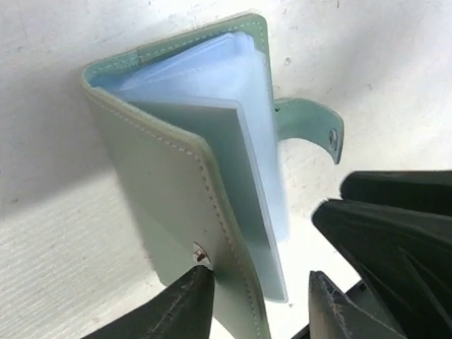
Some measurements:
Query: How far is the card holder located at (173, 141) beyond where the jaws currently end, along the gripper axis?
Result: Still 8 millimetres.
Query: Where does the card holder located at (173, 141) sit, left or right, with respect to the gripper?
Result: left
